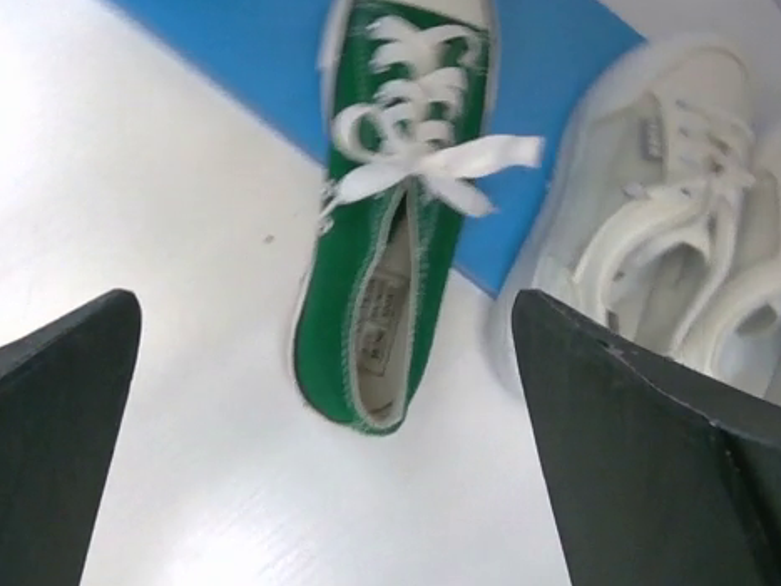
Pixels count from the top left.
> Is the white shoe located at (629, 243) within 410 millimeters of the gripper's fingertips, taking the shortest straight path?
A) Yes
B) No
A
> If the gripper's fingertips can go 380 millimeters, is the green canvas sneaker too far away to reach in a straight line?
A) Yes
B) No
B
